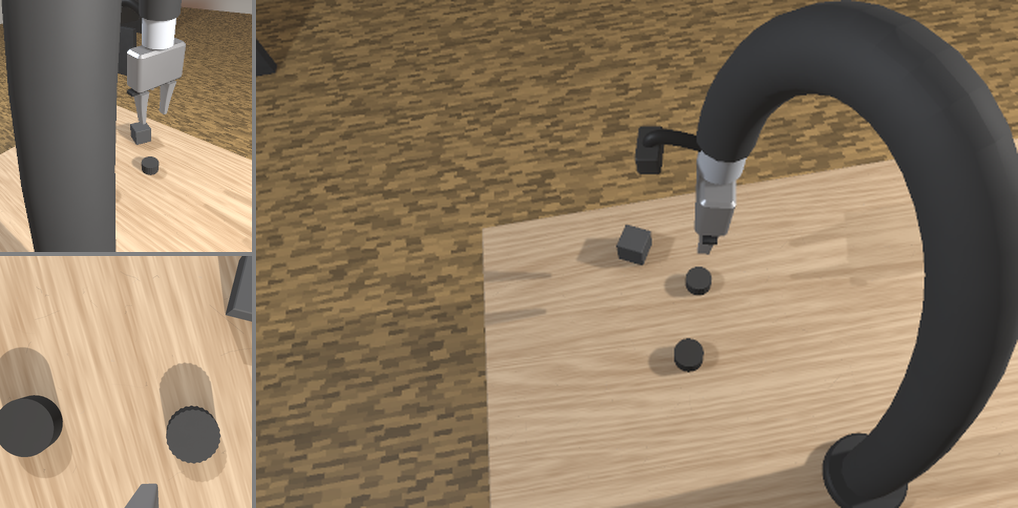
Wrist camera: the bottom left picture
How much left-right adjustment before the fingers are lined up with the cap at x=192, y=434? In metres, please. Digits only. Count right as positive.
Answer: -0.005
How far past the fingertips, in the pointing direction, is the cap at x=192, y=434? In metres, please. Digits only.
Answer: 0.108
